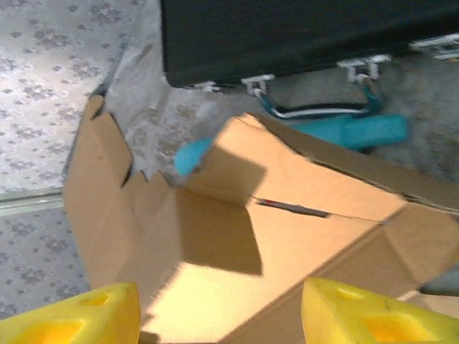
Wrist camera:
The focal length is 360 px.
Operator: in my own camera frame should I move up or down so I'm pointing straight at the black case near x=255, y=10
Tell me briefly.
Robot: Looks like up.
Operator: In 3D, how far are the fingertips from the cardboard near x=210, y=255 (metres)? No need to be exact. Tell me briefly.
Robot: 0.08 metres.
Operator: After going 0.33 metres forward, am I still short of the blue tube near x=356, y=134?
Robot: no
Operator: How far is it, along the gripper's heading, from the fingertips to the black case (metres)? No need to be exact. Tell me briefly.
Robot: Looks like 0.20 metres.
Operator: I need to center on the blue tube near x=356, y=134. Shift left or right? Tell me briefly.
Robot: Right, that's it.
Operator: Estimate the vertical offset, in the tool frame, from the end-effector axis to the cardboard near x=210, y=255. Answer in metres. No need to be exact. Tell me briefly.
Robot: Shift 0.04 metres down.
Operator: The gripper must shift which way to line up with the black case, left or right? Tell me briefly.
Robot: That's right.
